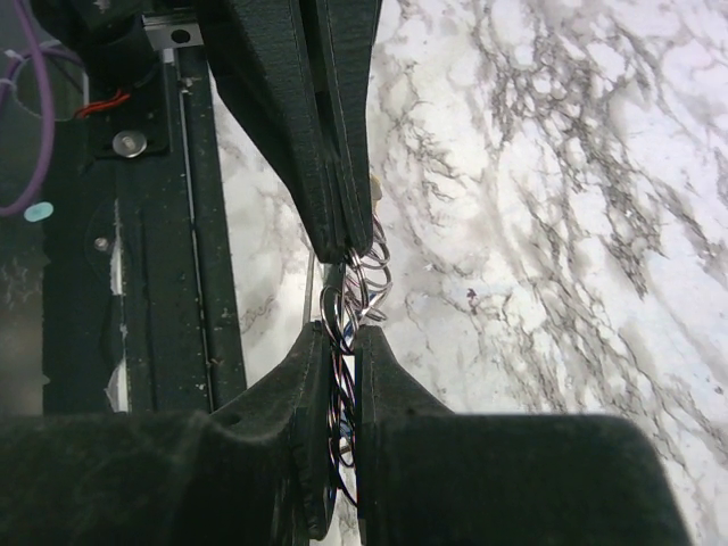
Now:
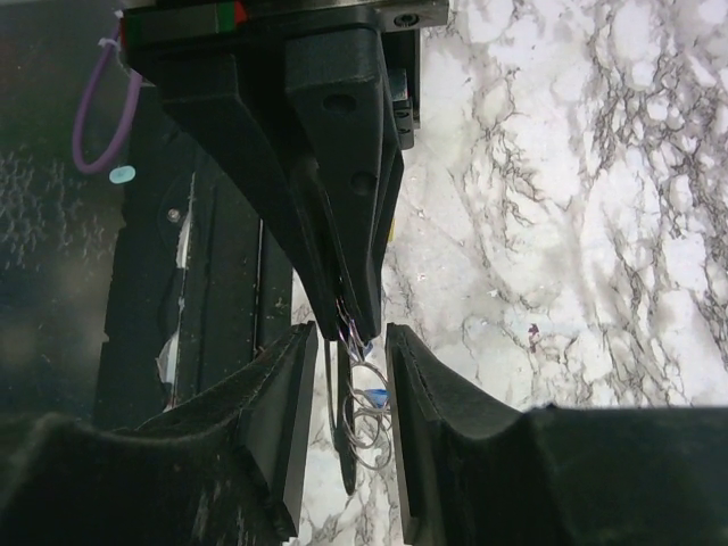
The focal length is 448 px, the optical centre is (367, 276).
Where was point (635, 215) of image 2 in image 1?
[541, 177]
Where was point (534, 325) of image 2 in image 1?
[471, 290]
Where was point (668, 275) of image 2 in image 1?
[578, 226]
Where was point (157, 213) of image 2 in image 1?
[83, 244]
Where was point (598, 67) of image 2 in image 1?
[485, 53]
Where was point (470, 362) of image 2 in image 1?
[419, 335]
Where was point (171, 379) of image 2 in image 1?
[124, 407]
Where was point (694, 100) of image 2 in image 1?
[571, 72]
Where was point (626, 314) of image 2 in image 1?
[549, 266]
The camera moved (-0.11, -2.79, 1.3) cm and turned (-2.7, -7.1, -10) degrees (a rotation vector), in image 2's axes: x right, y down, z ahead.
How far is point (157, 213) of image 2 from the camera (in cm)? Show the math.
In image 1: (83, 244)
Lens distortion: small
Without the rotation = (83, 244) rotated by (2.7, 7.1, 10) degrees = (164, 184)
Disparity in y = 184 - 213 = -29 px
Pixels from centre = 184 - 276 = -92 px
Depth = (focal length * move down - pixels from centre * move ahead) / disparity = (448 * (-2.79) - (-92) * 1.3) / (-29) = (-1249.92 - (-119.6)) / (-29) = -1130.32 / (-29) = 39.0 cm
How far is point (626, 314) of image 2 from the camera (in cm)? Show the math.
In image 1: (549, 266)
Lens distortion: small
Without the rotation = (549, 266) rotated by (2.7, 7.1, 10) degrees = (618, 282)
Disparity in y = 282 - 314 = -32 px
Pixels from centre = 282 - 276 = 6 px
Depth = (focal length * move down - pixels from centre * move ahead) / disparity = (448 * (-2.79) - 6 * 1.3) / (-32) = (-1249.92 - 7.8) / (-32) = -1257.72 / (-32) = 39.3 cm
